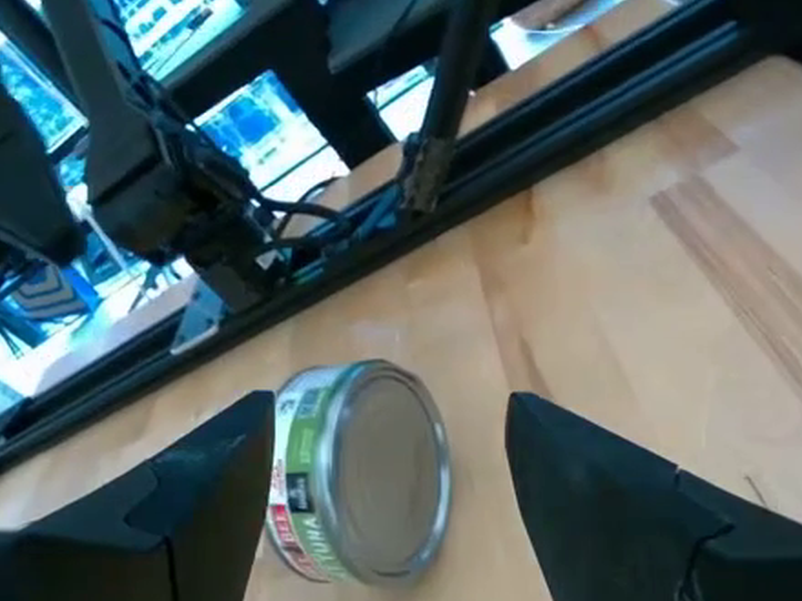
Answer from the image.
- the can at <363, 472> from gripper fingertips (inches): 4.1
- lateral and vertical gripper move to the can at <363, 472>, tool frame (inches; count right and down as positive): [-0.1, 2.7]
